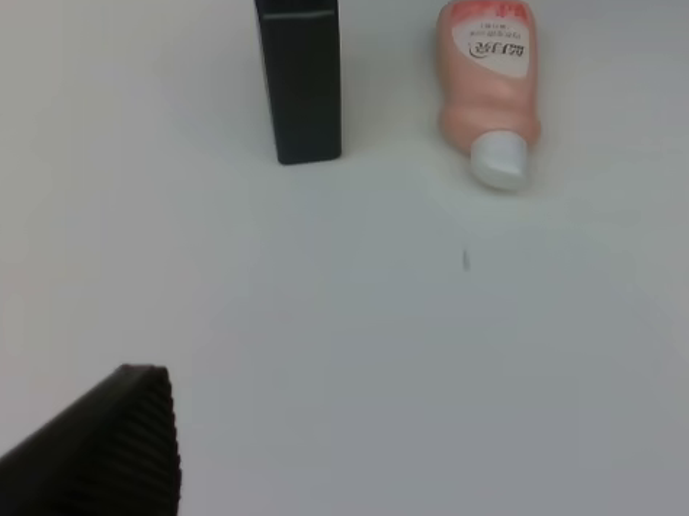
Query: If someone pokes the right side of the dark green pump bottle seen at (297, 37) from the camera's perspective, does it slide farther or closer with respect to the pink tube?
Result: farther
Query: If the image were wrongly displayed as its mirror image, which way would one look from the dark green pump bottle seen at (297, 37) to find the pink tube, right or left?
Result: left
